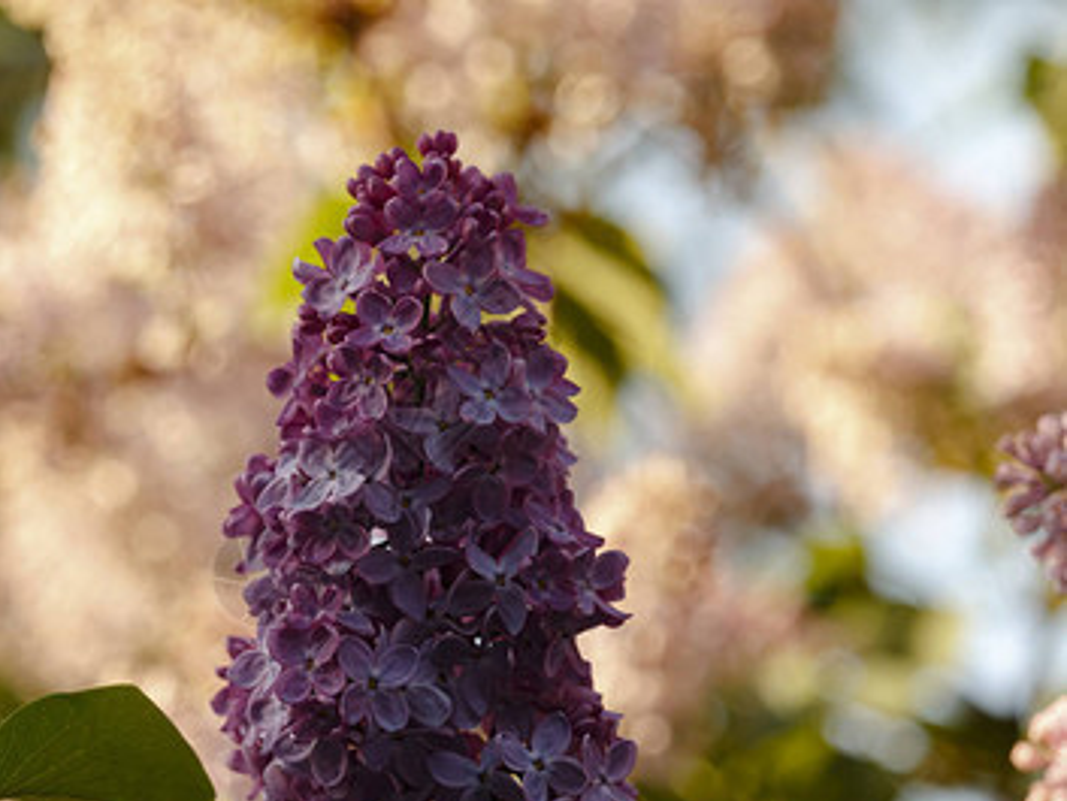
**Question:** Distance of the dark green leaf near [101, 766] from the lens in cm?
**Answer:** approximately 58 cm

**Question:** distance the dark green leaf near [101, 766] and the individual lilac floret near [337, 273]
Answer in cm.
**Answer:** approximately 11 cm

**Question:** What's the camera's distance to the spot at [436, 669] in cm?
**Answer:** approximately 54 cm

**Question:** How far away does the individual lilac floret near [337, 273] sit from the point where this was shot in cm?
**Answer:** approximately 57 cm

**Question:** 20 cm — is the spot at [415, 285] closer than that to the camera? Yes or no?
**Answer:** no

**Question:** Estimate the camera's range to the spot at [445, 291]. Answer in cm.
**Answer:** approximately 56 cm

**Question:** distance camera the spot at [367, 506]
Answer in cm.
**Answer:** approximately 54 cm

